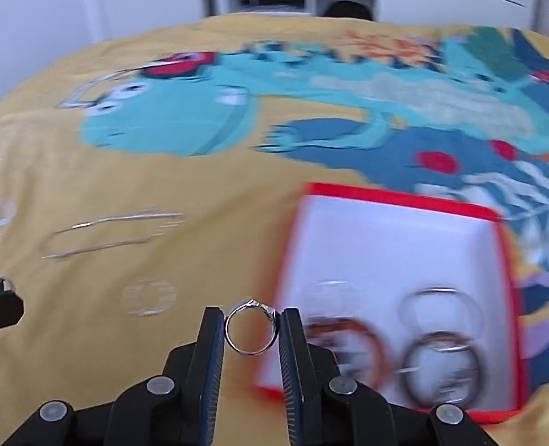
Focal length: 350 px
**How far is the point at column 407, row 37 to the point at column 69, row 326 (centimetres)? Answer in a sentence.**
I get 106.9 centimeters.

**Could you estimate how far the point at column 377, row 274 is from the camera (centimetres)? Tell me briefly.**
Around 31.4 centimeters.

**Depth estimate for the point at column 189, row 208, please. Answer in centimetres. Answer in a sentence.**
It's roughly 38.3 centimeters from the lens.

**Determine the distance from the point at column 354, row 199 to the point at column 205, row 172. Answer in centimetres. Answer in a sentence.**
The distance is about 19.0 centimeters.

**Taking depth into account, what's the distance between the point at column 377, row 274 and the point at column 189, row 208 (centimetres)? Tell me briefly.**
~21.2 centimeters

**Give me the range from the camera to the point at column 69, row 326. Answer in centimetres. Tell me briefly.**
Roughly 27.9 centimeters from the viewpoint.

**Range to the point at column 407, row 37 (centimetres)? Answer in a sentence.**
It's about 89.0 centimeters away.

